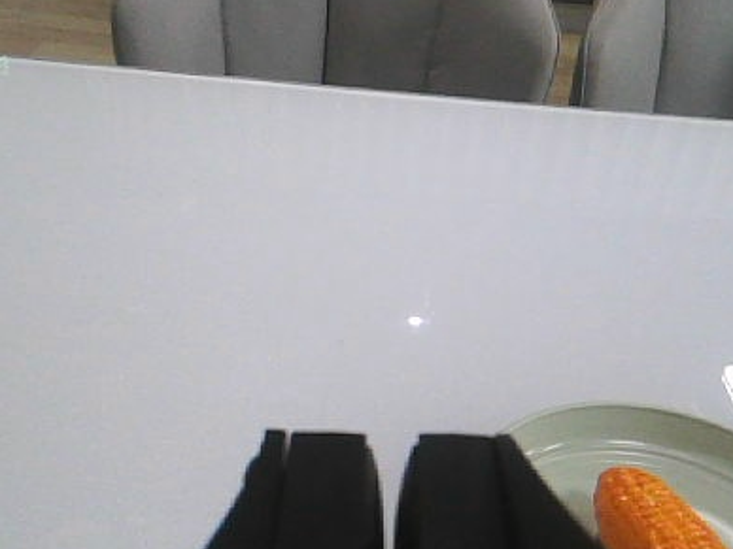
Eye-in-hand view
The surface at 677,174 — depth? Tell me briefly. 788 mm, roughly.
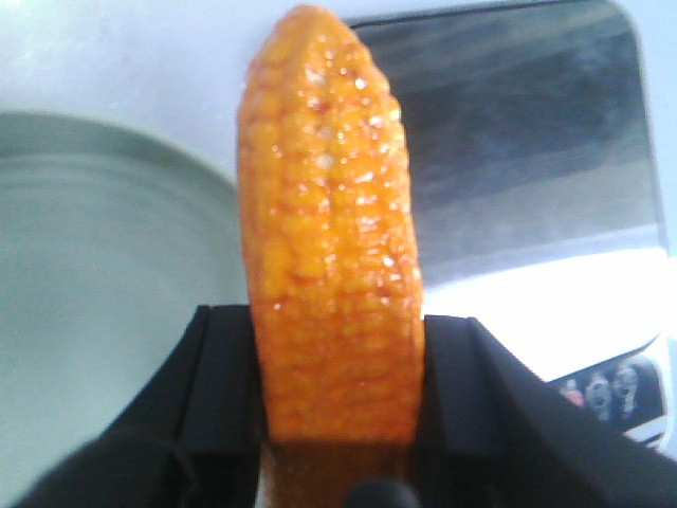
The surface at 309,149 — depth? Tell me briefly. 86 mm, roughly.
